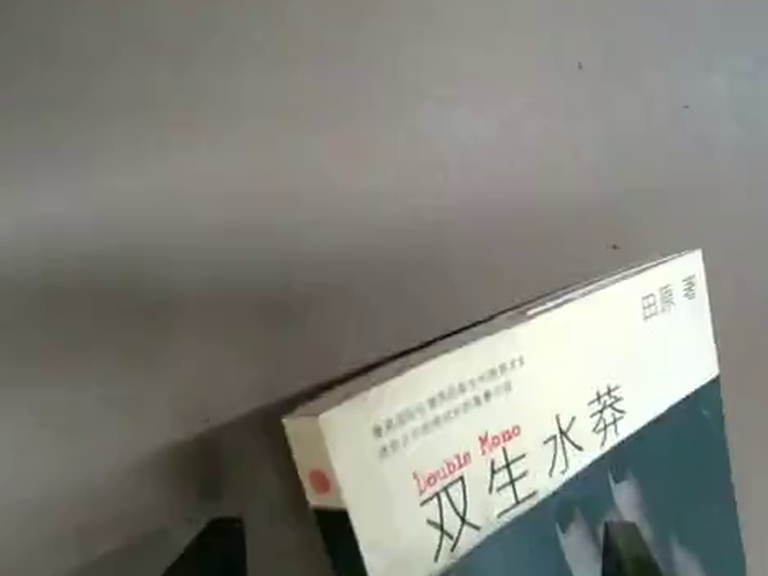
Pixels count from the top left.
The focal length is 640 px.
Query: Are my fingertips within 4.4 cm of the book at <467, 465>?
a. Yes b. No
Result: a. Yes
